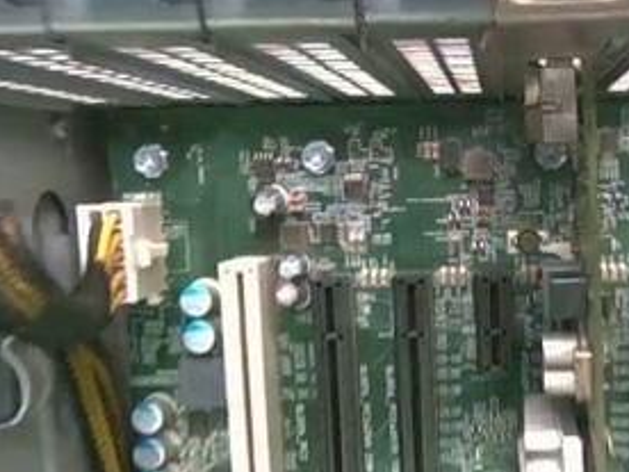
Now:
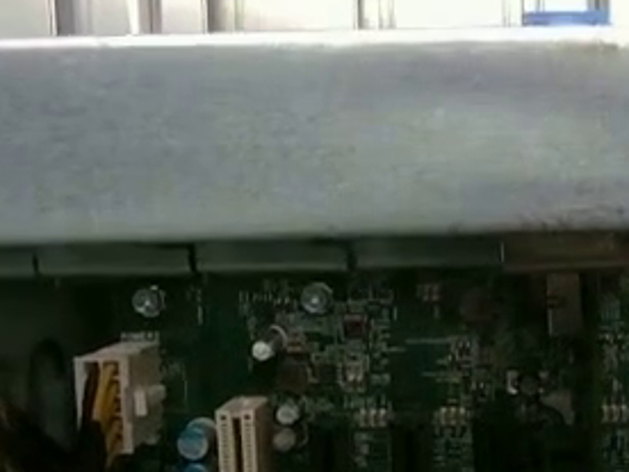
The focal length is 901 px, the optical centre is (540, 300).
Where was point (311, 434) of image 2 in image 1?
[313, 292]
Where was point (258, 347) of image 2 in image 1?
[260, 202]
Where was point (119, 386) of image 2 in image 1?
[122, 235]
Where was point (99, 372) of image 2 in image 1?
[102, 221]
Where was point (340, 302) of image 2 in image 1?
[341, 161]
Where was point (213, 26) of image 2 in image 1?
out of view
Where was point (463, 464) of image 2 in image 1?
[464, 323]
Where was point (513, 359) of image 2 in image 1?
[514, 217]
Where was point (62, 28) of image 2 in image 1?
out of view
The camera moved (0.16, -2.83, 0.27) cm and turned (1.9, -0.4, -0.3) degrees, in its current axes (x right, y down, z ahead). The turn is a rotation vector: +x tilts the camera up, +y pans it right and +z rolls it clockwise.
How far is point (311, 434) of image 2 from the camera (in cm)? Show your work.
In image 1: (313, 292)
Lens distortion: small
Without the rotation = (313, 292) rotated by (-1.9, 0.4, 0.3) degrees = (320, 321)
Shift in y = 321 - 434 = -113 px
Pixels from centre = 321 - 300 = 21 px
Depth = (focal length * move down - pixels from centre * move ahead) / shift = (901 * (-2.83) - 21 * 0.27) / (-113) = (-2549.83 - 5.67) / (-113) = -2555.5 / (-113) = 22.6 cm
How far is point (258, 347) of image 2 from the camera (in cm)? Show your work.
In image 1: (260, 202)
Lens distortion: small
Without the rotation = (260, 202) rotated by (-1.9, 0.4, 0.3) degrees = (268, 231)
Shift in y = 231 - 347 = -116 px
Pixels from centre = 231 - 300 = -69 px
Depth = (focal length * move down - pixels from centre * move ahead) / shift = (901 * (-2.83) - (-69) * 0.27) / (-116) = (-2549.83 - (-18.63)) / (-116) = -2531.2 / (-116) = 21.8 cm
